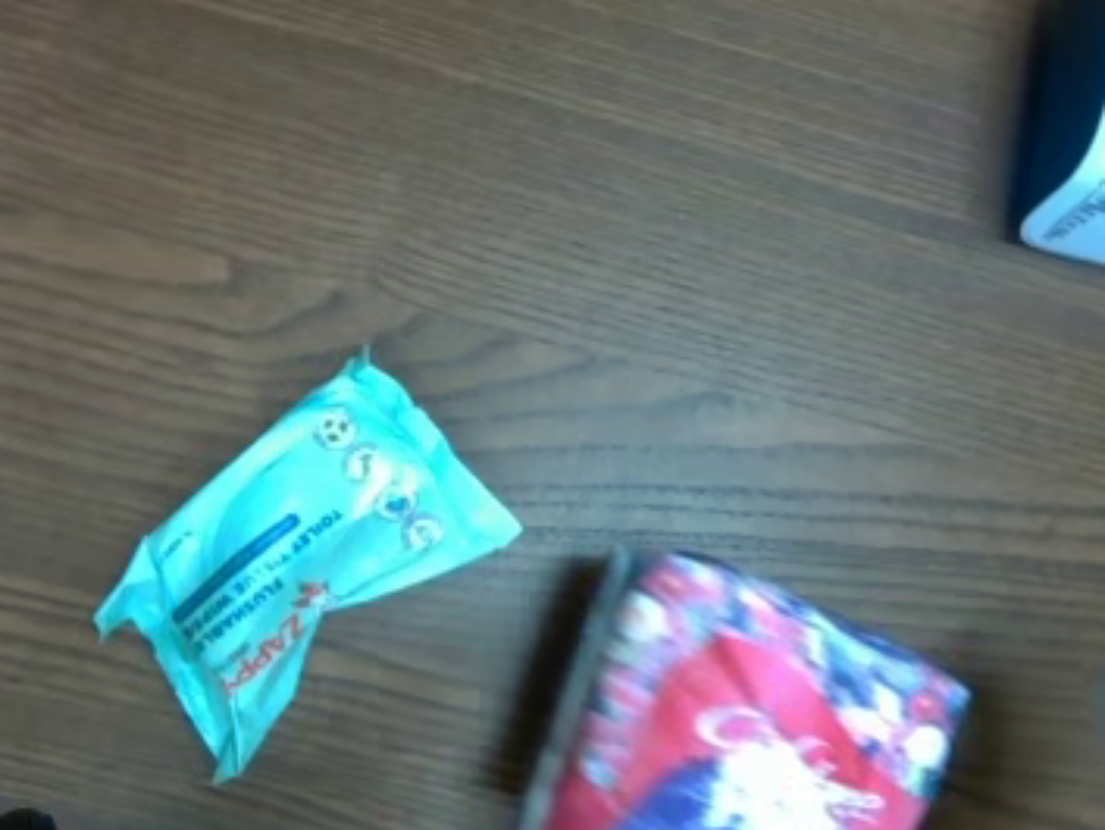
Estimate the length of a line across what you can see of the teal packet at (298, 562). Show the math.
Real size ≈ 11.8 cm
Edge pixels: (166, 675), (443, 439)
Size in the image = √((443 - 166)² + (675 - 439)²) = 364 px
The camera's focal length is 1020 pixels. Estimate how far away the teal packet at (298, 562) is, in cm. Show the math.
Depth = focal length · real size / size in the image = 1020 · 11.8 / 364 = 33.1 cm
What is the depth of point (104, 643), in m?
0.34
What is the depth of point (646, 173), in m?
0.38
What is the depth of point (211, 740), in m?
0.33
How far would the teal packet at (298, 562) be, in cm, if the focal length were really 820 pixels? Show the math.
Depth = focal length · real size / size in the image = 820 · 11.8 / 364 = 26.6 cm
